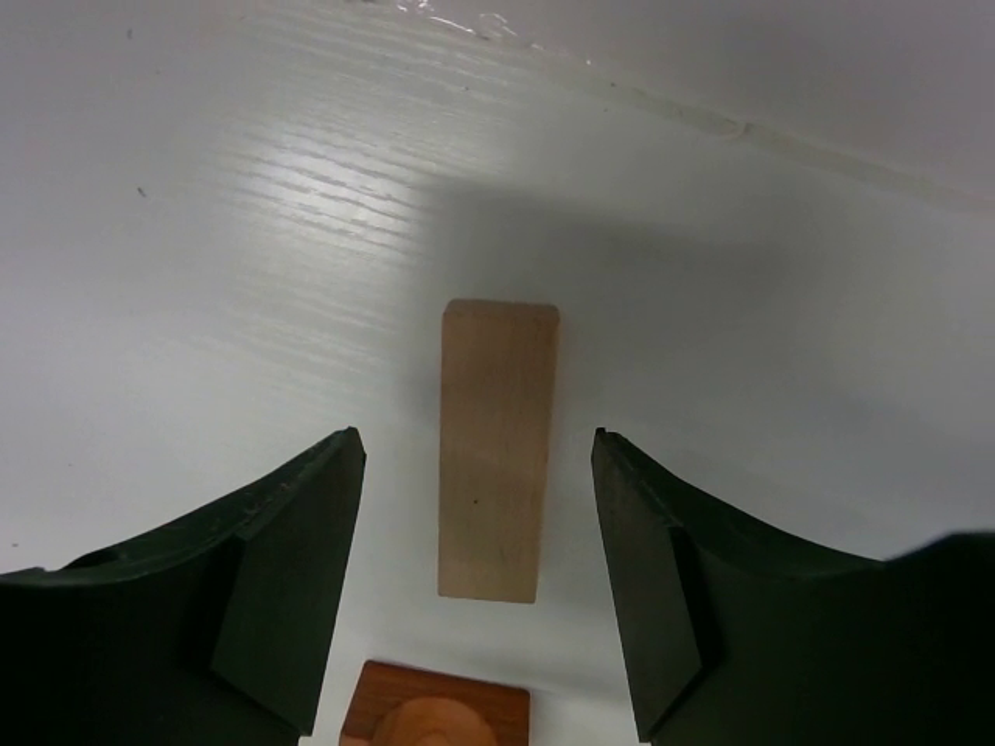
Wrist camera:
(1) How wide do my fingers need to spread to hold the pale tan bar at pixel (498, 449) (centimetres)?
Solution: 3.0 centimetres
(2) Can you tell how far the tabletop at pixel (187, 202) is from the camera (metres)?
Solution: 0.162 metres
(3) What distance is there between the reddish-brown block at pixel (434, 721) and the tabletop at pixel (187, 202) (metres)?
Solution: 0.182 metres
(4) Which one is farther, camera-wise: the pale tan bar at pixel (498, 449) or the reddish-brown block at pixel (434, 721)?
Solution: the reddish-brown block
